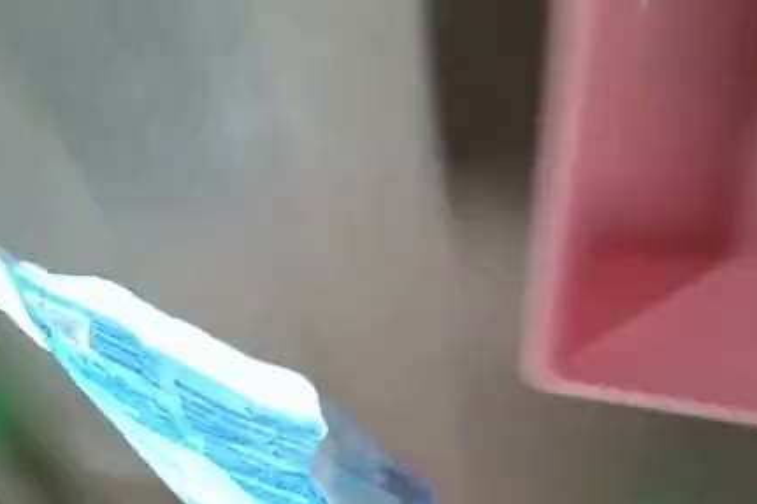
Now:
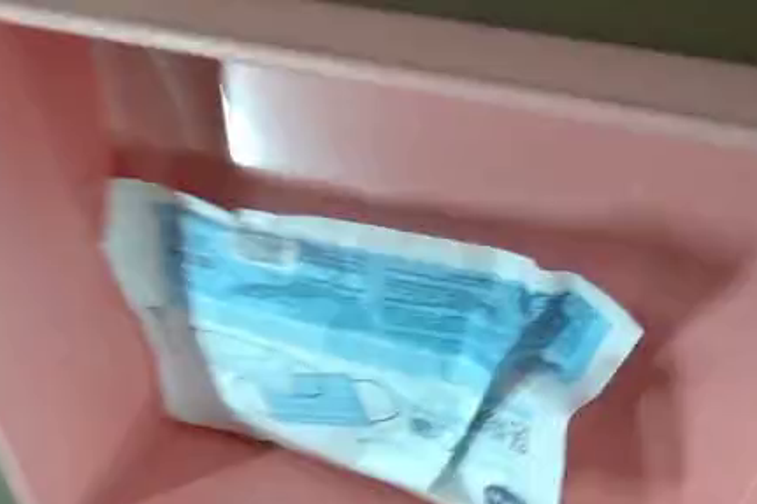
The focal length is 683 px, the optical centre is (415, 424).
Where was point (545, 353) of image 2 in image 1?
out of view
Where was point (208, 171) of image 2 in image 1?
out of view
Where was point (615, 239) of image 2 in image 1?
out of view
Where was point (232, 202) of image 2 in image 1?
out of view
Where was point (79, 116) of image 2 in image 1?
out of view
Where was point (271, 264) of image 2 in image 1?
out of view
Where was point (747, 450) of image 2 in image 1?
out of view
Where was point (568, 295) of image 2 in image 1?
out of view
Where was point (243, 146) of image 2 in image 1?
out of view
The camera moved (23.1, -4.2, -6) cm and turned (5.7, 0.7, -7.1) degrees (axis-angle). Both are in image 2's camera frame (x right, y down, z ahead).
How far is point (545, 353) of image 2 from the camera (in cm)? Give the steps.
Same point in image 1: out of view, so can't triangulate
Depth by eye ≈ 25.9 cm
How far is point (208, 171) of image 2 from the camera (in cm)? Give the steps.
Same point in image 1: out of view, so can't triangulate
Depth by eye ≈ 28.8 cm
